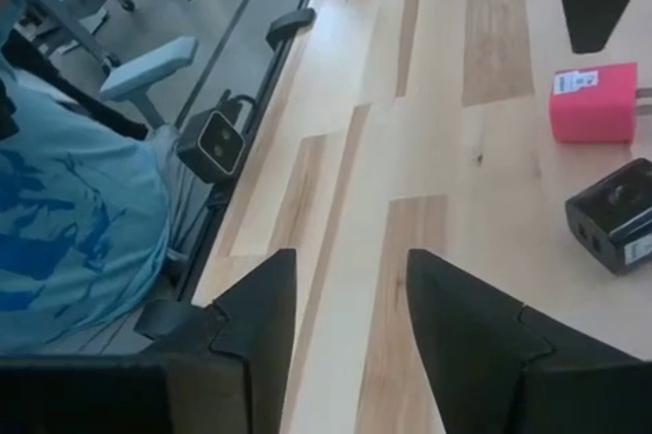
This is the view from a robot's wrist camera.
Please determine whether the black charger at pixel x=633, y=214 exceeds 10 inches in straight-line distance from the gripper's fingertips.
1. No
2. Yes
1
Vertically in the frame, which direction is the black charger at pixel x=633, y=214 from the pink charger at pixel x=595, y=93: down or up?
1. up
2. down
2
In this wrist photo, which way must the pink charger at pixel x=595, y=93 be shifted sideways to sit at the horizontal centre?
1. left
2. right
1
